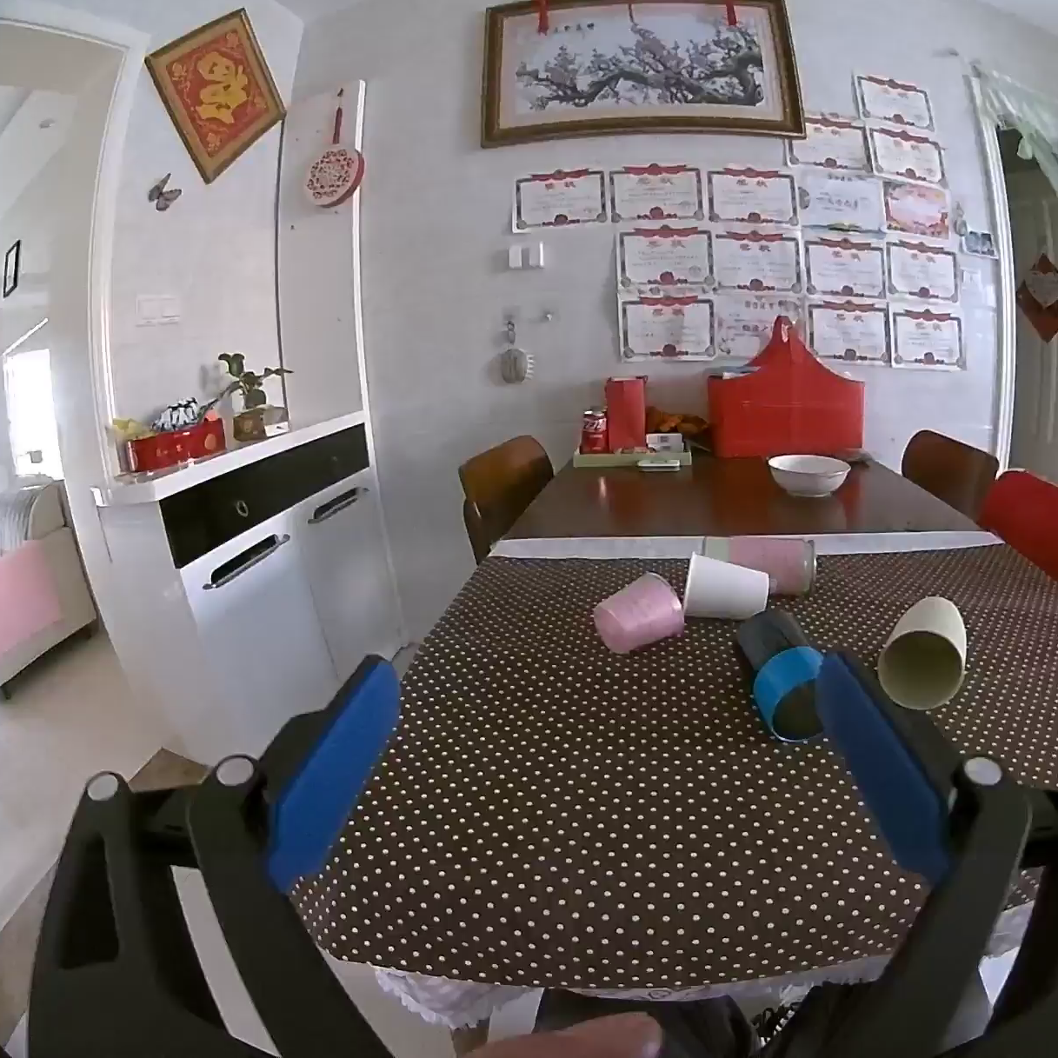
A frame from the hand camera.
Input: Which vertical rule-of-thirds line is the white bowl at (806, 475) nearer to: right or left?
Output: right
Input: Would the white bowl at (806, 475) get closer to the centre if the camera's view shifted right?
Output: yes
